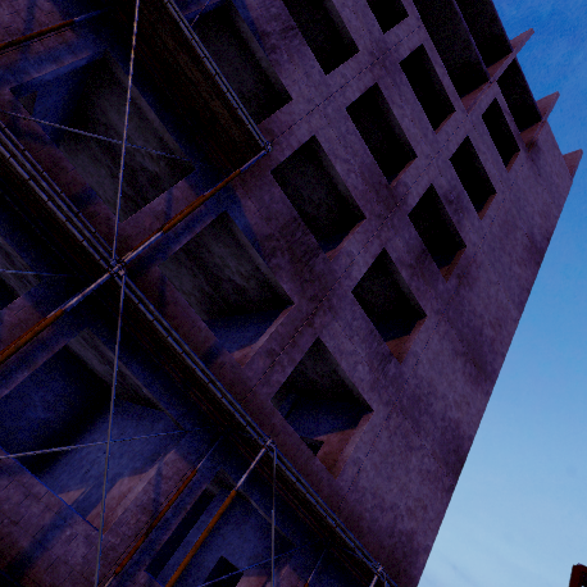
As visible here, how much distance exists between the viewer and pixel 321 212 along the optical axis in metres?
14.1

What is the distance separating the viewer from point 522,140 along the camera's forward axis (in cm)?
2080

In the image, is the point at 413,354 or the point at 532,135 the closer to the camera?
the point at 413,354

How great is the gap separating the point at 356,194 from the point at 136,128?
642 centimetres

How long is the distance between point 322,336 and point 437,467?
621 cm

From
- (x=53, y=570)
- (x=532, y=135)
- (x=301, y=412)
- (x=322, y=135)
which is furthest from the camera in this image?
(x=532, y=135)

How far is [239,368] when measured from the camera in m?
9.13

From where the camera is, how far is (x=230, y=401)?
23.7ft

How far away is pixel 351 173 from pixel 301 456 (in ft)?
26.5

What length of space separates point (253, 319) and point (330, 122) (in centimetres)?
628

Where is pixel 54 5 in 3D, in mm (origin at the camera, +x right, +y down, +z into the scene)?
(-4589, -5522, 7520)

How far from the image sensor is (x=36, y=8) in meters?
7.31

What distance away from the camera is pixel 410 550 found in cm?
1198

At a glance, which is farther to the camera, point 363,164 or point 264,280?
point 363,164

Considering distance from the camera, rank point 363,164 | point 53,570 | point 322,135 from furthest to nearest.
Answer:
point 363,164
point 322,135
point 53,570

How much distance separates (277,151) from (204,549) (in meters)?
11.3

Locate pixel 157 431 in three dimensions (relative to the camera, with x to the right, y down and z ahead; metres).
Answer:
(-3.43, 3.44, 10.08)

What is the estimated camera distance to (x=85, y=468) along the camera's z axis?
1081 centimetres

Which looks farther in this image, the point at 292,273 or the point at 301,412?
the point at 301,412

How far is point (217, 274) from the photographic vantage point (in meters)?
12.7

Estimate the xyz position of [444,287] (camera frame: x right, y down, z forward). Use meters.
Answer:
(5.24, -0.21, 14.78)

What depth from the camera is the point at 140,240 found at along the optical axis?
26.4ft

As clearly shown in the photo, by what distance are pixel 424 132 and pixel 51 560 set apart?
16075mm
